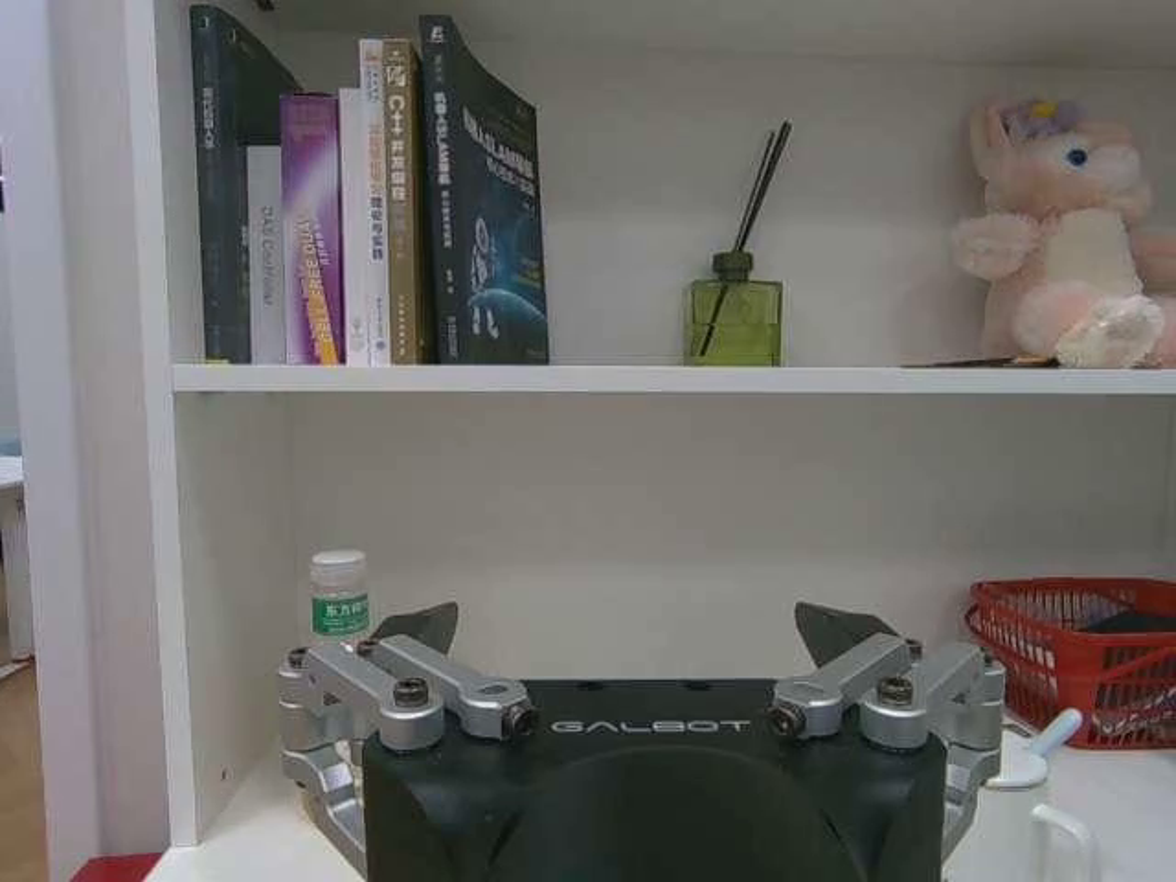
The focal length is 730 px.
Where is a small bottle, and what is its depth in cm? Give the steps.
Pixel: (732, 311)
Edge pixels: (688, 308), (781, 308)
Apparent size = 781 - 688 = 93 px
True size ≈ 9.3 cm
Depth = focal length · true size / apparent size = 730 · 9.3 / 93 = 73.0 cm
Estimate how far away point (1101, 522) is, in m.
0.813
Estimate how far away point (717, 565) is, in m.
0.780
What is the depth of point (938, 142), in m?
0.754
